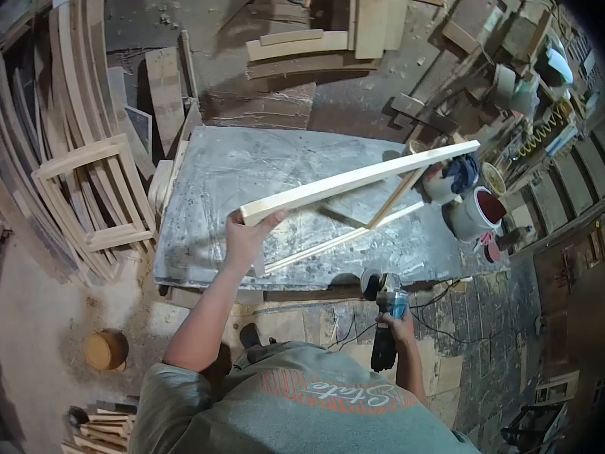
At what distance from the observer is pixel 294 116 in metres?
1.066

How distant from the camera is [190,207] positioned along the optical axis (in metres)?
0.716

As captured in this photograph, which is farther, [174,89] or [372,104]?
[372,104]

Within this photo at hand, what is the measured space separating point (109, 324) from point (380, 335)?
3.664ft

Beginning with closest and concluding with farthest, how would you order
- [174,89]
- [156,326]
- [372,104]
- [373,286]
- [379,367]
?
[379,367], [373,286], [174,89], [156,326], [372,104]

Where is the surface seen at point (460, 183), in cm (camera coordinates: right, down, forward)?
(58.8, -15.9, 71.8)

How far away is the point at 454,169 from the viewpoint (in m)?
0.719

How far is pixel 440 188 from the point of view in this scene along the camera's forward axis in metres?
0.817

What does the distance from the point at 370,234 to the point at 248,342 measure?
885 mm

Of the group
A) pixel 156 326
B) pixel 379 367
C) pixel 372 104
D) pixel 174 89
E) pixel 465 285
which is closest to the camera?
pixel 379 367

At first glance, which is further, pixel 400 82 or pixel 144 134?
pixel 400 82

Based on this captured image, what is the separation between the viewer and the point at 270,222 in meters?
0.345

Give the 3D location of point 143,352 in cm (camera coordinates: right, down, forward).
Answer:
(-70.9, 57.1, 77.4)

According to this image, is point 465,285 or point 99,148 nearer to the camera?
point 99,148

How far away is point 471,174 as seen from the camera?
2.258 ft

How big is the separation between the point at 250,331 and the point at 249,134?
40.27 inches

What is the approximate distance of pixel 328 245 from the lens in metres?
0.740

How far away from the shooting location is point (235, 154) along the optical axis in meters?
0.827

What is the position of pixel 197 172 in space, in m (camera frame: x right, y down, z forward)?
(-0.373, -0.197, 0.772)

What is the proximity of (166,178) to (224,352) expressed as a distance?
3.234ft

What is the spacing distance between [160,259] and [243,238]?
0.459 metres

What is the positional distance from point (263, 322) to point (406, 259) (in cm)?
86.0

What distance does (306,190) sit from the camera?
1.166ft
